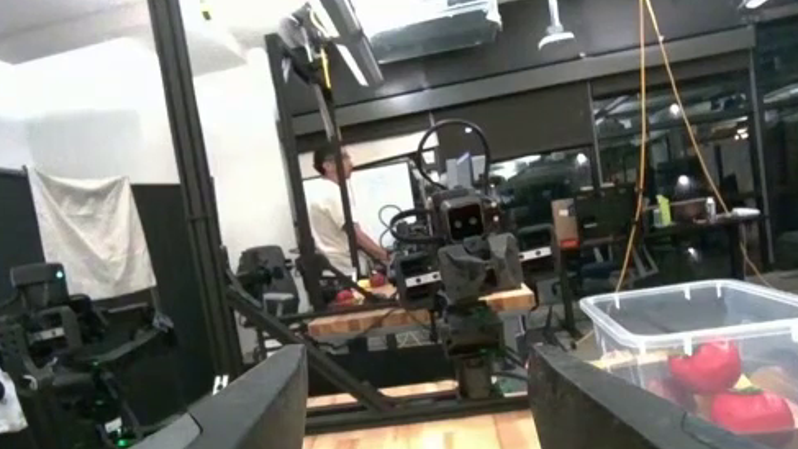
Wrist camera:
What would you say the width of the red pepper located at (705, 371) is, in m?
0.058 metres wide.
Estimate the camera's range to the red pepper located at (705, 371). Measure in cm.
I'd estimate 46.8 centimetres.
